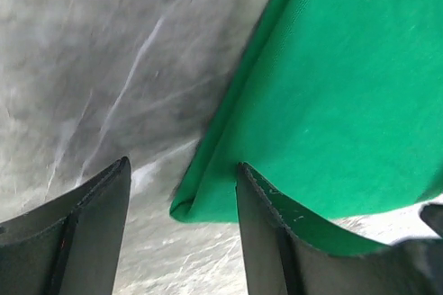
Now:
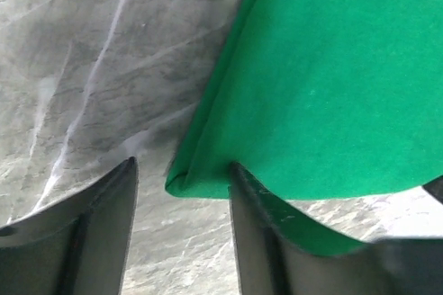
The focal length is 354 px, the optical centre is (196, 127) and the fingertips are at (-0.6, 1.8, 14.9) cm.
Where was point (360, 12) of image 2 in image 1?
[349, 63]
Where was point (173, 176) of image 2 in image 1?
[178, 203]
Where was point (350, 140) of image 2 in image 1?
[339, 169]
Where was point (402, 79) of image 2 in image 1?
[385, 116]
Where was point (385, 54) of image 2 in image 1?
[371, 96]
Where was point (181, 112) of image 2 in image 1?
[186, 146]
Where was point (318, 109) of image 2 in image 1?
[311, 144]
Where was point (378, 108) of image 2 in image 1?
[364, 141]
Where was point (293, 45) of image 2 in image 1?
[291, 92]
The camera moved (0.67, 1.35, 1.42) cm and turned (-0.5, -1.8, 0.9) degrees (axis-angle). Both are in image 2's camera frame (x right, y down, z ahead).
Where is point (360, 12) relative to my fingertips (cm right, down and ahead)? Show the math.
Same point in image 1: (349, 63)
Lens distortion: small
Corrected for the turn = (349, 63) rotated by (0.5, 1.8, -0.9) degrees = (362, 56)
Parallax in y = 56 - 12 = 44 px
Pixels from centre = 56 - 127 = -71 px
Depth = (focal length * move down - pixels from centre * move ahead) / parallax = (354 * 1.35 - (-71) * 1.42) / 44 = (477.9 - (-100.82)) / 44 = 578.72 / 44 = 13.2 cm
Right of the camera = (x - centre x) * depth / focal length = (360 - 196) * 13.2 / 354 = 6.1 cm
Down from the camera = (y - centre y) * depth / focal length = (12 - 127) * 13.2 / 354 = -4.3 cm
Offset = (right, down, depth) - fingertips = (6.1, -4.3, 13.2) - (-0.6, 1.8, 14.9) = (6.7, -6.1, -1.7) cm
If I closed now, would that point be between the fingertips? no
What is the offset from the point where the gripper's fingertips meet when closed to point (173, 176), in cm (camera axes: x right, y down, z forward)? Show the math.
Same point in image 1: (178, 203)
Lens distortion: small
Corrected for the turn = (178, 203) rotated by (0.5, 1.8, -0.9) degrees = (190, 200)
Parallax in y = 200 - 176 = 24 px
Pixels from centre = 200 - 127 = 73 px
Depth = (focal length * move down - pixels from centre * move ahead) / parallax = (354 * 1.35 - 73 * 1.42) / 24 = (477.9 - 103.66) / 24 = 374.24 / 24 = 15.6 cm
Right of the camera = (x - centre x) * depth / focal length = (173 - 196) * 15.6 / 354 = -1.0 cm
Down from the camera = (y - centre y) * depth / focal length = (176 - 127) * 15.6 / 354 = 2.2 cm
Offset = (right, down, depth) - fingertips = (-1.0, 2.2, 15.6) - (-0.6, 1.8, 14.9) = (-0.4, 0.4, 0.7) cm
If I closed now, would that point be between the fingertips? yes
